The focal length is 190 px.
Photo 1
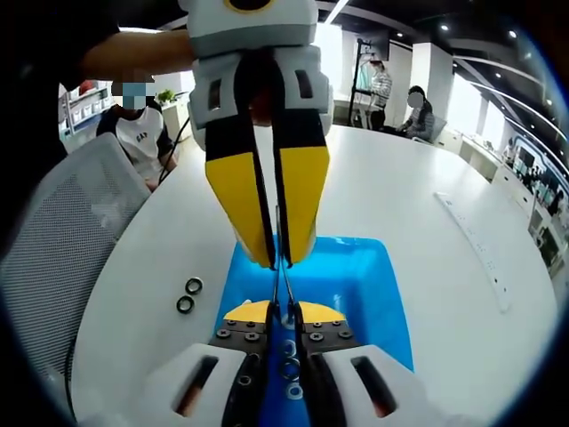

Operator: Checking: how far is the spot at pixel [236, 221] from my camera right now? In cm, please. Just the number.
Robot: 7.0
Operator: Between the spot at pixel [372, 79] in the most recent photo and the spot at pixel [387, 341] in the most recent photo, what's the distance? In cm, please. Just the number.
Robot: 218.1
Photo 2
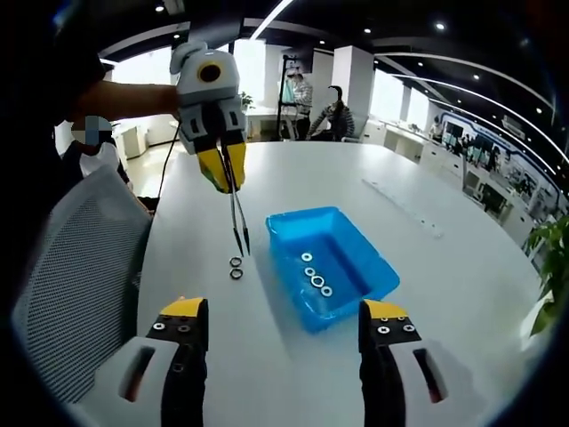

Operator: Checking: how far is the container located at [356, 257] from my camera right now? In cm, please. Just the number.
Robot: 25.9
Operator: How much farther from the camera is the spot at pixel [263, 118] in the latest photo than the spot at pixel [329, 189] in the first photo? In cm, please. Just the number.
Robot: 180.2
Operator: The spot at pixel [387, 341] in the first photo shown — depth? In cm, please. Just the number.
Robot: 9.9
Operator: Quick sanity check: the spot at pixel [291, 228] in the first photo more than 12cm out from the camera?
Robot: No.
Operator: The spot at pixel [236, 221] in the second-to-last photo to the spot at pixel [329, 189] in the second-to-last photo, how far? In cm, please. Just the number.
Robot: 25.0
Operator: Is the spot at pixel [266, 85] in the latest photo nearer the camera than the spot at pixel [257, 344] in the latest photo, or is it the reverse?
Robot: spot at pixel [257, 344] in the latest photo
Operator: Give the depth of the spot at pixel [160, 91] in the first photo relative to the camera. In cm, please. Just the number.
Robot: 261.1
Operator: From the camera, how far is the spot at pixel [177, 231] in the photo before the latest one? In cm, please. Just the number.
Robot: 21.7
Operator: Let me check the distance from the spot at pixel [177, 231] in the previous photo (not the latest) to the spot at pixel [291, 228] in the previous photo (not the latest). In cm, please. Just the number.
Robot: 20.6
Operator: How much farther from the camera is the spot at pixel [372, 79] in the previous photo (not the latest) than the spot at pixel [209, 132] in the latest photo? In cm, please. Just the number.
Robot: 123.9
